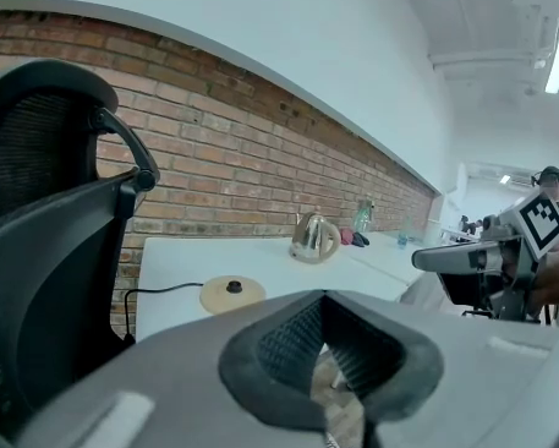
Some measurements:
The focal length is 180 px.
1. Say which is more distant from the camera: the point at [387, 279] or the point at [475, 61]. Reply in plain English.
The farther one is the point at [475, 61].
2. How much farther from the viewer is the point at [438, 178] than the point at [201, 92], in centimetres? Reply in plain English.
That's about 149.0 cm.
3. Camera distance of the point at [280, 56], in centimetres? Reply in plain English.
I'd estimate 54.3 cm.
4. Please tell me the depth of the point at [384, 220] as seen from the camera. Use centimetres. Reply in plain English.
Its depth is about 160.7 cm.
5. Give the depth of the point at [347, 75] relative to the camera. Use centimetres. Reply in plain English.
Estimated at 72.2 cm.
